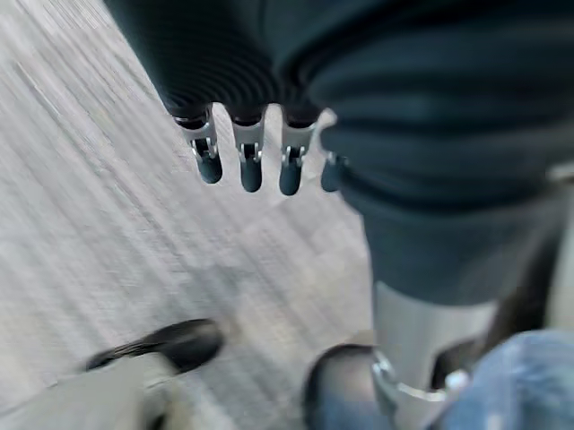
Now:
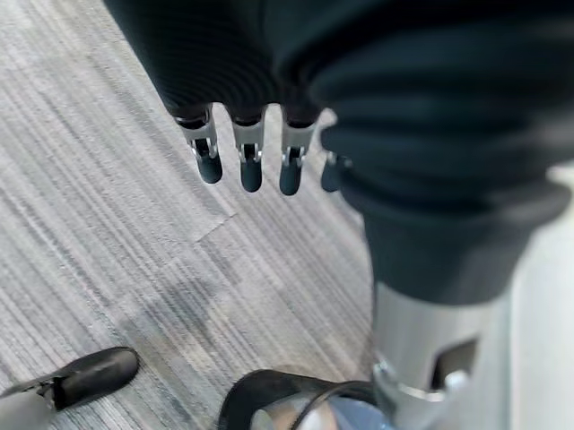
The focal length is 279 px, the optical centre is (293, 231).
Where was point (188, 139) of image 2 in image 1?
on the gripper
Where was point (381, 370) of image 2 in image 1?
on the gripper
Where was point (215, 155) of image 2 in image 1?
on the gripper
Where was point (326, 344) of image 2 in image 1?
hidden
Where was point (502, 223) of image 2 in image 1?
on the gripper
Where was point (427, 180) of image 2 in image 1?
on the gripper
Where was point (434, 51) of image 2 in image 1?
on the gripper
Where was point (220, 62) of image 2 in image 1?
on the gripper
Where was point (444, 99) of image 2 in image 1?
on the gripper
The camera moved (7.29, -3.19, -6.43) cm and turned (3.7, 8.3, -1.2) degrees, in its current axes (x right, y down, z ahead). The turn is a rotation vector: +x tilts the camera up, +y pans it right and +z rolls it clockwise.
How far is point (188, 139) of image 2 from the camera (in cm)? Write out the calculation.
Match in image 1: it moves with the camera, so can't triangulate
Depth by eye ≈ 15.6 cm
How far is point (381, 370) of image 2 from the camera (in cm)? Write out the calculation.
Match in image 1: it moves with the camera, so can't triangulate
Depth by eye ≈ 9.0 cm
